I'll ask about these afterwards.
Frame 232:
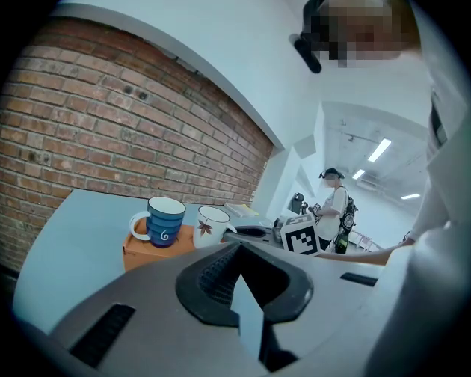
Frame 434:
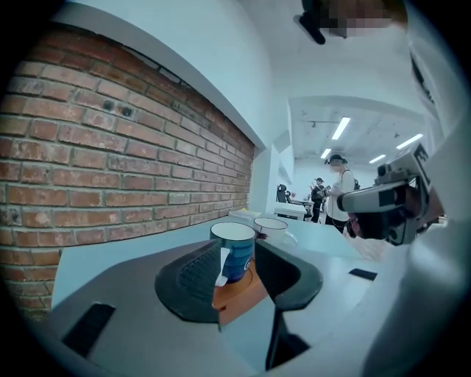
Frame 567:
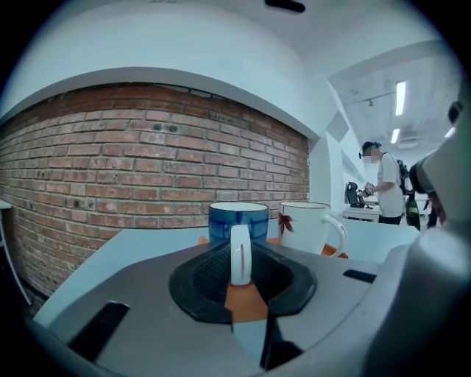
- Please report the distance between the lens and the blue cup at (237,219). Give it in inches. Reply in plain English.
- The scene depth at the blue cup at (237,219) is 4.3 inches.
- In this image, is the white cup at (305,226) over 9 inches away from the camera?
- No
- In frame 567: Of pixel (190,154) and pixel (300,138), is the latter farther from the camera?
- Yes
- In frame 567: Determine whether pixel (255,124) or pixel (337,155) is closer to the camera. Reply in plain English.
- Between pixel (255,124) and pixel (337,155), the lens is nearest to pixel (255,124).
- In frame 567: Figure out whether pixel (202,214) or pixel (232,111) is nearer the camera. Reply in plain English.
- Between pixel (232,111) and pixel (202,214), the lens is nearest to pixel (202,214).
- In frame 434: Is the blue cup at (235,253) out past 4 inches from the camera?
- Yes
